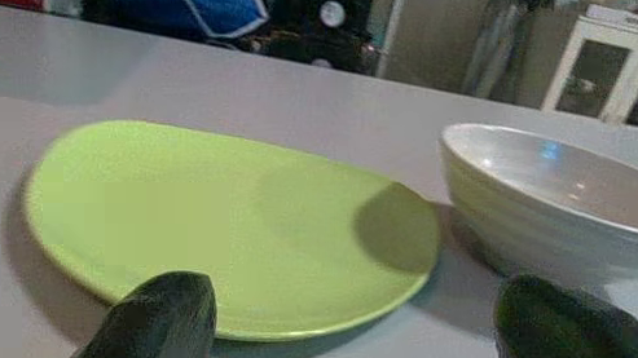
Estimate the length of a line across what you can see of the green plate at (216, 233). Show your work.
Actual size ≈ 19.9 cm
Edges: (27, 189), (423, 282)
Size in the image = √((423 - 27)² + (282 - 189)²) = 407 px
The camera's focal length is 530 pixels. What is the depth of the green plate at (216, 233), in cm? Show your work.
Distance = focal length · actual size / size in the image = 530 · 19.9 / 407 = 25.9 cm
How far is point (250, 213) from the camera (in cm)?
30.5
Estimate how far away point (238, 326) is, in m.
0.20
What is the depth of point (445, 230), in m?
0.35
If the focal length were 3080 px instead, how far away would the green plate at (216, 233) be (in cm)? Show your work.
Distance = focal length · actual size / size in the image = 3080 · 19.9 / 407 = 150.6 cm
